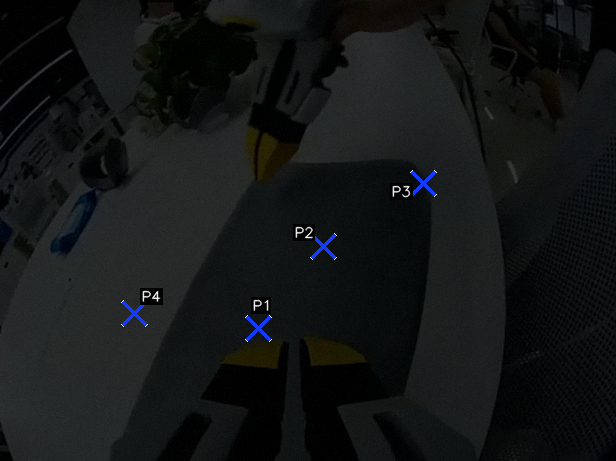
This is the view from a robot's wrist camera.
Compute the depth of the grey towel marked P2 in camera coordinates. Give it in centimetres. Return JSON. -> {"result_cm": 20.8}
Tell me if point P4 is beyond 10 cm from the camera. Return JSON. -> {"result": true}
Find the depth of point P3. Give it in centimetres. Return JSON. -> {"result_cm": 23.1}
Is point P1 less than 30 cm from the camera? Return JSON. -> {"result": true}
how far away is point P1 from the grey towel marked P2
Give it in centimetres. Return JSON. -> {"result_cm": 8.5}
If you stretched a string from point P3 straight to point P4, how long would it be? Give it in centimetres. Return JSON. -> {"result_cm": 34.0}
